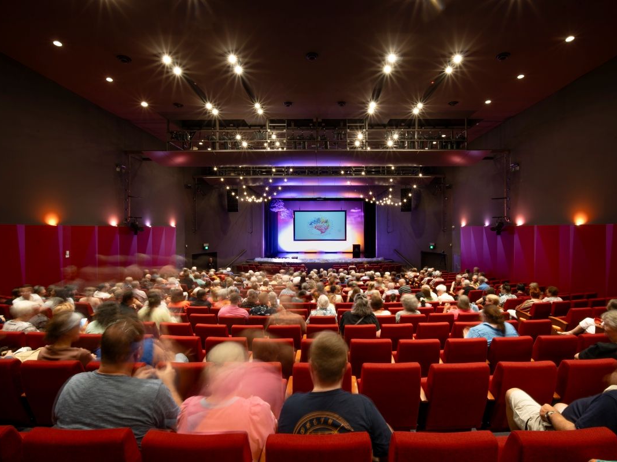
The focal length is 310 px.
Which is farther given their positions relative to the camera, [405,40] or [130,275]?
[130,275]

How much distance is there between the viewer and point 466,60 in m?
7.81

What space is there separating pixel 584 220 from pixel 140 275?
620 inches

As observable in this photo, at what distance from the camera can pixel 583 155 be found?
28.8ft

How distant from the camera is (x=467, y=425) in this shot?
257cm

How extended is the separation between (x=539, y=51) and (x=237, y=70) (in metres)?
7.62

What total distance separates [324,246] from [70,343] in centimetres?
2575

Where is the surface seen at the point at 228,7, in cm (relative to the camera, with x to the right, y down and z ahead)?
(-154, -435, 616)

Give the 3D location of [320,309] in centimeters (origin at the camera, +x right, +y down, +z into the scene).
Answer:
(22, 136, 537)

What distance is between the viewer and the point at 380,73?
8.58 metres

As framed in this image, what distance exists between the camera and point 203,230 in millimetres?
19247

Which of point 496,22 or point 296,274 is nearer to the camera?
point 496,22

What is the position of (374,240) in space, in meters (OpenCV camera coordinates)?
(5.92, 0.85, 27.63)

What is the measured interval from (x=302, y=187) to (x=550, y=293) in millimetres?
19608

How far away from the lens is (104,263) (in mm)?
11498

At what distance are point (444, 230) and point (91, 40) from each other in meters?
17.3

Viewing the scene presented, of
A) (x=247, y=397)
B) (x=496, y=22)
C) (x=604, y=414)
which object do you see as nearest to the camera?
(x=604, y=414)

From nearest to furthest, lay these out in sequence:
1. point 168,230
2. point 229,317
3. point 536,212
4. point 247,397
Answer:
point 247,397, point 229,317, point 536,212, point 168,230

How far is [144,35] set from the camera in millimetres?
7074

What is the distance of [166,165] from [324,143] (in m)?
7.14

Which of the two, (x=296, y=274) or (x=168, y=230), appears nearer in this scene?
(x=296, y=274)

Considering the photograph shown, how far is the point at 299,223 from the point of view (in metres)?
28.5

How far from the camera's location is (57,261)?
9.55m
